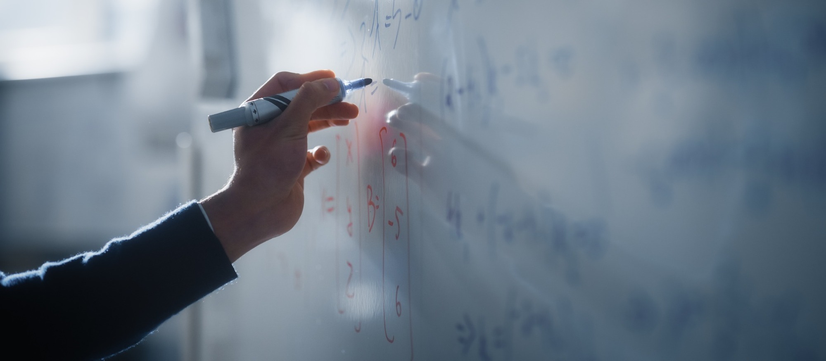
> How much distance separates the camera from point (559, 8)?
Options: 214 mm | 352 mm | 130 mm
352 mm
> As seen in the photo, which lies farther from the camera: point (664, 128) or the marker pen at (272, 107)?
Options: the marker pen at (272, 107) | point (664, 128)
the marker pen at (272, 107)
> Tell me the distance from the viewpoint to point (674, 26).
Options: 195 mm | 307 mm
307 mm
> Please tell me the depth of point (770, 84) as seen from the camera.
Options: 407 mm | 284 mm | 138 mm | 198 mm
284 mm
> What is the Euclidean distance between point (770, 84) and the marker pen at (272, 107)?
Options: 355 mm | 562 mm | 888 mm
355 mm
